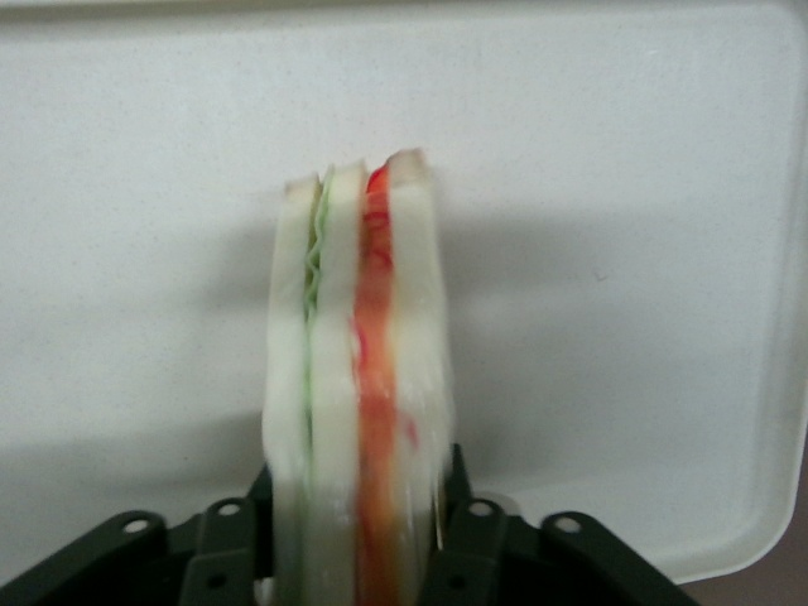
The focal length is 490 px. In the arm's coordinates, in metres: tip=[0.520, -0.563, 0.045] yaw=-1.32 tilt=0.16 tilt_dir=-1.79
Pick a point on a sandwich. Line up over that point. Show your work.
Sandwich: pixel (357, 379)
Going straight down, the gripper lands at: (371, 466)
Error right in the image ≈ -0.004 m
Error up in the image ≈ 0.042 m
Image right, in the arm's axes = (cos(yaw), sin(yaw)) = (cos(-1.32), sin(-1.32)) = (0.248, -0.969)
Image up, in the arm's axes = (-sin(yaw), cos(yaw)) = (0.969, 0.248)
Move = error right · image right + error up · image up = -0.004 · (0.248, -0.969) + 0.042 · (0.969, 0.248) = (0.040, 0.014) m
New position = tip + move = (0.520, -0.563) + (0.040, 0.014) = (0.560, -0.549) m
Distance to move = √(0.040² + 0.014²) = 0.042 m
Lined up before the move (within 0.02 m)? 0.042 ≥ 0.02, so no
